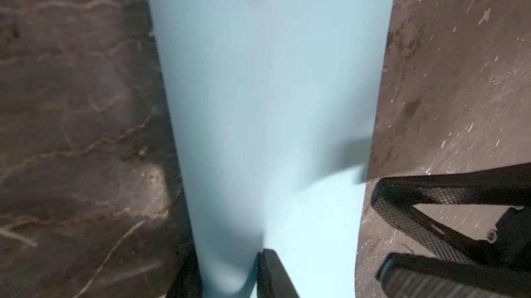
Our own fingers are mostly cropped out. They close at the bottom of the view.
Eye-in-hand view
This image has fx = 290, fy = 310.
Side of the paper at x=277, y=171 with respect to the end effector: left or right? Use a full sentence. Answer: The side of the gripper that the paper is on is the right.
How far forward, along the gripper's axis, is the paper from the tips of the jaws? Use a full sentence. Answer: Along the gripper's pointing direction, the paper lies ahead of the fingertips by 1.7 cm.
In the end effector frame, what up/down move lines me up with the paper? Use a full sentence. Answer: According to the wrist camera, the paper sits relative to the claw's center line at 2.5 cm up.
